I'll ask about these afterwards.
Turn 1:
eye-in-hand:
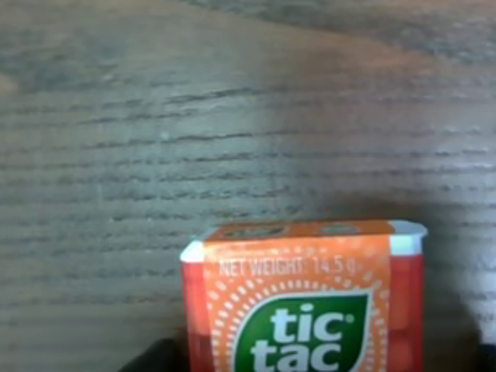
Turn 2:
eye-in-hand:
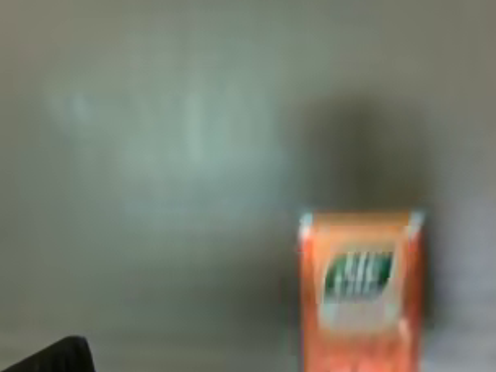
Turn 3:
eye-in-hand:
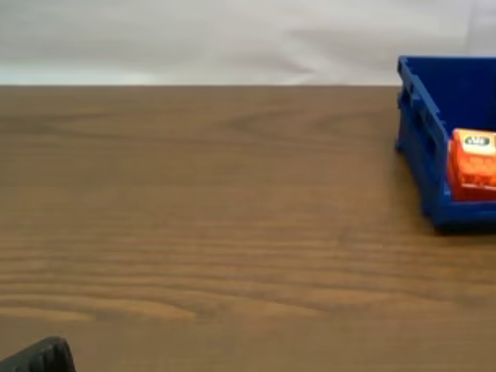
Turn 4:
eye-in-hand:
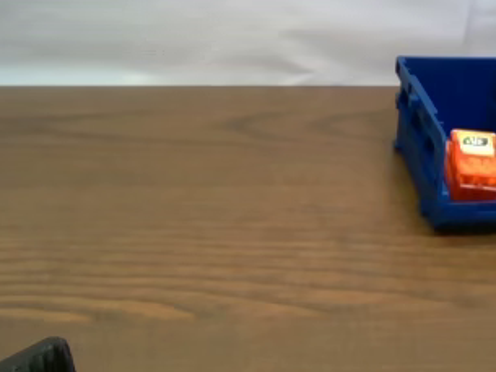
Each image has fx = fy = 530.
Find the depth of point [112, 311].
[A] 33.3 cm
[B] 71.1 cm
A
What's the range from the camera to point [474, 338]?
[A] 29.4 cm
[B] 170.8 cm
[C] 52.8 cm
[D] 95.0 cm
A
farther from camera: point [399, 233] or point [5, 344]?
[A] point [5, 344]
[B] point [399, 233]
B
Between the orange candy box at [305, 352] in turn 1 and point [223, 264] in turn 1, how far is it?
1.8 cm
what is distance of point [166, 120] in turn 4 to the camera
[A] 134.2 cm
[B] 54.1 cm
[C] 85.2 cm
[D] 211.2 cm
B
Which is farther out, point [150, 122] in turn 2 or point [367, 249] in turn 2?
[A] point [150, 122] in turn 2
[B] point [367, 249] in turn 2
A
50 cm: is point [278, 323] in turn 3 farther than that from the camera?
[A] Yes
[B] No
B
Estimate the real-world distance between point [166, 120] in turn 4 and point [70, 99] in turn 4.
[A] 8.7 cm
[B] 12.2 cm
B
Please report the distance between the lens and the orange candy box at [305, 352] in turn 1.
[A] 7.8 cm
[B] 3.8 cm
A
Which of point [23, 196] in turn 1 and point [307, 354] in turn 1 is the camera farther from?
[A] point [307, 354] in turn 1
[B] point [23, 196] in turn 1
B
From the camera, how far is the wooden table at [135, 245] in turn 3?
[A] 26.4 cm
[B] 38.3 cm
B
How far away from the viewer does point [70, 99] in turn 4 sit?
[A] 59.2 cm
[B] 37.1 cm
A
